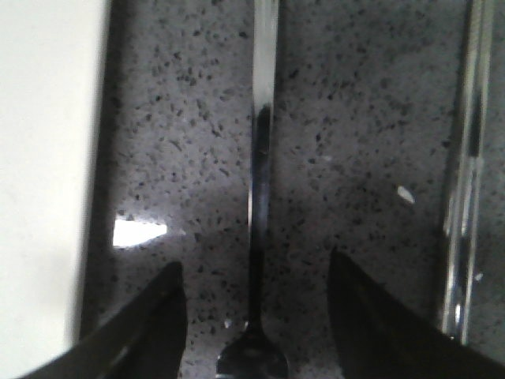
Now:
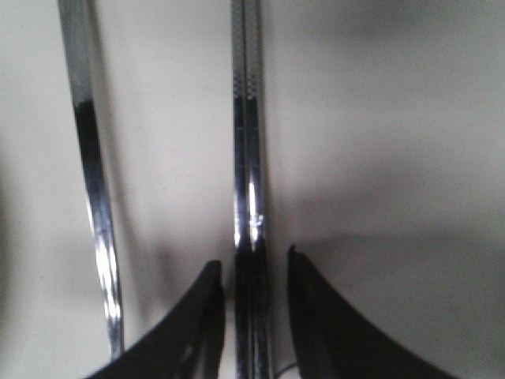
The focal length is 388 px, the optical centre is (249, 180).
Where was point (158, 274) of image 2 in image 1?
out of view
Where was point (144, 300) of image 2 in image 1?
out of view
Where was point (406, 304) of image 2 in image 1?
out of view
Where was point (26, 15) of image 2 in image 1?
out of view
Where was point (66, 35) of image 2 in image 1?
out of view
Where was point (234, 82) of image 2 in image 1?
out of view
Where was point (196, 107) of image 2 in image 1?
out of view
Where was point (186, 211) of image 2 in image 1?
out of view
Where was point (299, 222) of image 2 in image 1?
out of view
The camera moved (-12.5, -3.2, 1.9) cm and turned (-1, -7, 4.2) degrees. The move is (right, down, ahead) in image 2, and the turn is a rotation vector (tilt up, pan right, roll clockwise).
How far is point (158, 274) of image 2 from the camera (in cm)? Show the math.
In image 1: out of view, so can't triangulate
Depth ≈ 12.8 cm
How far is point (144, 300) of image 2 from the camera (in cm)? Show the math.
In image 1: out of view, so can't triangulate
Depth ≈ 13.0 cm
